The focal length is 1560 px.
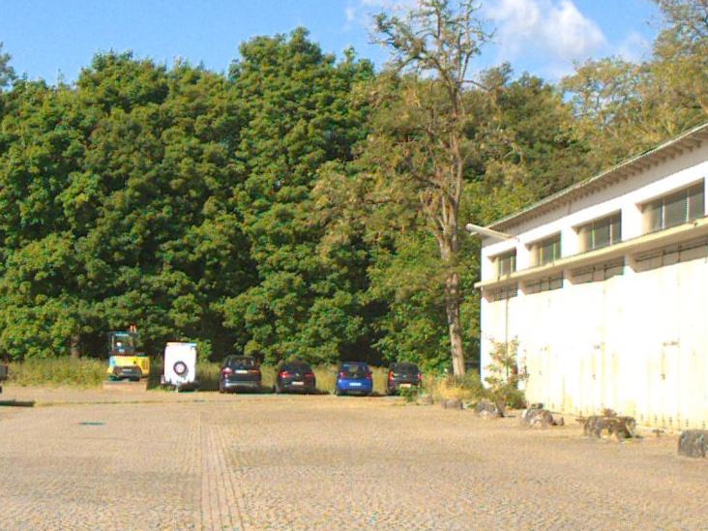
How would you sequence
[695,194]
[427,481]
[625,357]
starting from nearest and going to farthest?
[427,481], [695,194], [625,357]

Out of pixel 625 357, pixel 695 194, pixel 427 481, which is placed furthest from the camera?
pixel 625 357

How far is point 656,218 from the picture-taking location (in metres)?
34.7

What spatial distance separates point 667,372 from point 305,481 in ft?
49.1

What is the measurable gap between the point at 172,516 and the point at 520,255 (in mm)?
32878

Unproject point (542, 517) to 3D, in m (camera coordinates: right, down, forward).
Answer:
(1.82, 2.34, 15.24)

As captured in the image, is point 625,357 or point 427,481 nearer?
point 427,481

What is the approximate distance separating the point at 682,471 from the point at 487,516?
20.8 ft

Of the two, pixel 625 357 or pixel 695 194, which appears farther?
pixel 625 357

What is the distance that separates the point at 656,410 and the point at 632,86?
41119mm

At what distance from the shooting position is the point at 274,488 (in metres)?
19.4

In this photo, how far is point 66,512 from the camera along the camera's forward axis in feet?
52.4

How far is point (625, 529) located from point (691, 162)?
1884 cm

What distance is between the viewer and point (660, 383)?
112 feet

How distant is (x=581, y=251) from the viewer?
39.4m

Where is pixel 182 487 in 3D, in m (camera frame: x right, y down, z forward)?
(-2.19, 2.71, 19.74)

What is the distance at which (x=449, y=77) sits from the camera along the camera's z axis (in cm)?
5759

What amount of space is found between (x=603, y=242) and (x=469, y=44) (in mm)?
19517

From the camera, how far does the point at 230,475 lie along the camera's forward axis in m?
21.8

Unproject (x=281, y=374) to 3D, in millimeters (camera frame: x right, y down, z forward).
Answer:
(-3219, 4644, 69600)

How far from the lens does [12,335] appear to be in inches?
3094

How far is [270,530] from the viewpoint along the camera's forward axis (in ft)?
49.5
